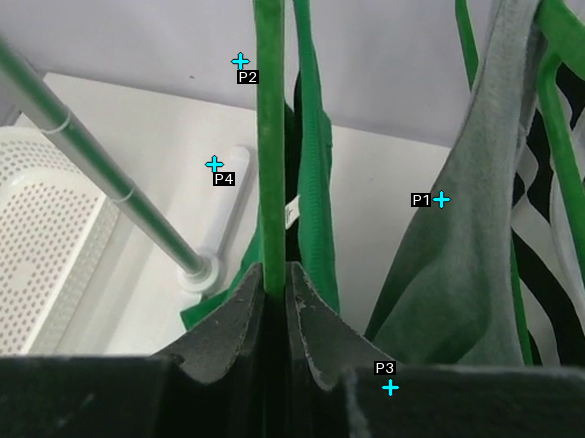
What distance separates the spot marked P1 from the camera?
26.8 cm

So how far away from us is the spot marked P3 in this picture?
3.4 cm

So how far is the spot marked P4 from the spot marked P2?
14.8 cm

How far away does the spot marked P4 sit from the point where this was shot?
65.5 cm

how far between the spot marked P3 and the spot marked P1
24.9 cm

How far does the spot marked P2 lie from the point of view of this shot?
60.9 cm

